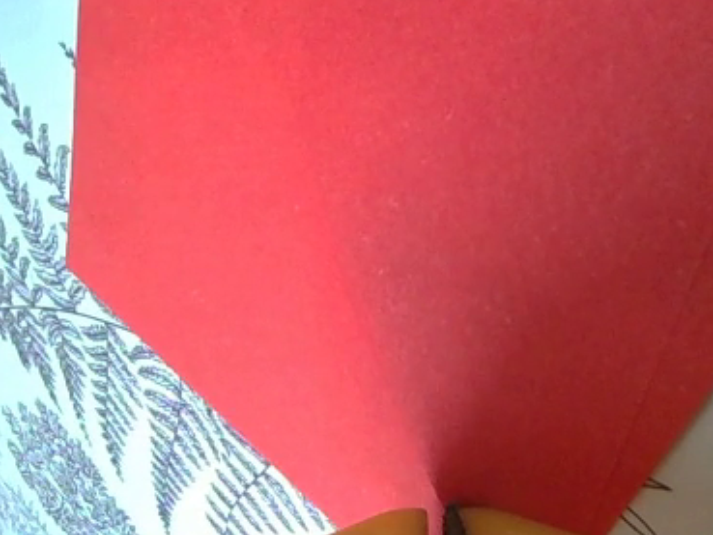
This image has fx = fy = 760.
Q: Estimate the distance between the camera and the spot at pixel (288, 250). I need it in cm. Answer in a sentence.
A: Along the camera's viewing axis, the spot at pixel (288, 250) is 9.8 cm out.
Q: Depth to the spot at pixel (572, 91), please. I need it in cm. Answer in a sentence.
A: From where the picture was taken, the spot at pixel (572, 91) is about 6.0 cm away.
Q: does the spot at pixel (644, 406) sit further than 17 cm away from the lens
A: no
